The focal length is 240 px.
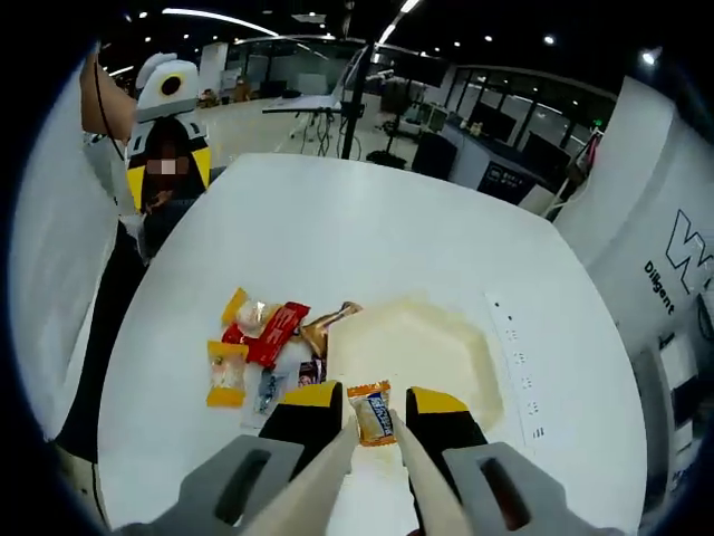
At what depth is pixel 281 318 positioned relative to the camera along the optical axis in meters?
0.243

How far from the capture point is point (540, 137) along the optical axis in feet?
7.371

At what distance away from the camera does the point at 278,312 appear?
0.818 ft

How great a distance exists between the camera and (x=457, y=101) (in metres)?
3.705

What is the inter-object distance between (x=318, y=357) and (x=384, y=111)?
460.8 centimetres

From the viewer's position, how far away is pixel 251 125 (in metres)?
2.862

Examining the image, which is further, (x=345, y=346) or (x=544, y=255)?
(x=544, y=255)

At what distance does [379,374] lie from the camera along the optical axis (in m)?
0.247

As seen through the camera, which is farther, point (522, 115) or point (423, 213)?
point (522, 115)

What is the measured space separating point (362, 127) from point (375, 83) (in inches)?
37.37

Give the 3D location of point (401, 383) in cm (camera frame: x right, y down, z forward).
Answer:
(3.3, 11.8, 24.5)

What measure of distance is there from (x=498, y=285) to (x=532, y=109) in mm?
4402

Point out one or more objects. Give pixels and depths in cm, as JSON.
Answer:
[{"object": "thin white strip", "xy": [513, 357], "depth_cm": 30.2}, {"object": "cream hexagonal tray", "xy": [452, 348], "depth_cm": 28.7}]

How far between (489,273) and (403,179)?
1.189ft

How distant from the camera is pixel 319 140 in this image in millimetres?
2845

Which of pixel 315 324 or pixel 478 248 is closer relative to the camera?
pixel 315 324

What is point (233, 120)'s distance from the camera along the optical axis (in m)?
2.935

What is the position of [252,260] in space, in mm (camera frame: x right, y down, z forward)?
(-176, -26, 317)
